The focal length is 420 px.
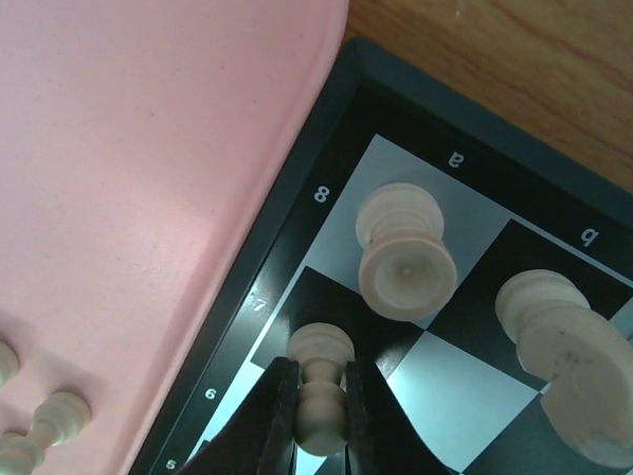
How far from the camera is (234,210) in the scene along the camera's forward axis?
0.11 m

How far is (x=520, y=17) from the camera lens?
0.282ft

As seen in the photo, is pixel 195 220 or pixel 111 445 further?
pixel 111 445

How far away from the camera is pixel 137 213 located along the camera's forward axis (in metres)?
0.11

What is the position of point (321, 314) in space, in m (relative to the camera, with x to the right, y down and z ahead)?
(0.001, 0.018, 0.099)

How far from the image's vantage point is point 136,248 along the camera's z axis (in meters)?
0.12

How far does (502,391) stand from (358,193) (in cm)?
6.0

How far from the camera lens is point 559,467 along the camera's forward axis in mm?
104

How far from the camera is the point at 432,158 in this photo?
8.3cm

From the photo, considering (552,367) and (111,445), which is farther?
(111,445)

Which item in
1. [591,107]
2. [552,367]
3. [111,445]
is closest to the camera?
[552,367]

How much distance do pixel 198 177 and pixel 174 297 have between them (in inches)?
1.43

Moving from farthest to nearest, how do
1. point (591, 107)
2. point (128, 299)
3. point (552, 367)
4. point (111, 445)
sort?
point (111, 445) > point (128, 299) > point (591, 107) > point (552, 367)

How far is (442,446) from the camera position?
0.350 ft

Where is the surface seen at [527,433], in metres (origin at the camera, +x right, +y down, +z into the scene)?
(0.052, 0.048, 0.102)

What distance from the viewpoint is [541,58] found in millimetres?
88

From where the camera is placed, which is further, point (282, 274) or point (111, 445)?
point (111, 445)

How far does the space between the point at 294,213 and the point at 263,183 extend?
1.1 centimetres

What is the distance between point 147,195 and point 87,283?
0.117 feet

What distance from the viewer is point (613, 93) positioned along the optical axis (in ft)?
0.29

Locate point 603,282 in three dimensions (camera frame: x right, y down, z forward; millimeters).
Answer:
(61, 9, 86)

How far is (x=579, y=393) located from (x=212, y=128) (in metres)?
0.09

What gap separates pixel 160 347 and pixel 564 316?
106 millimetres
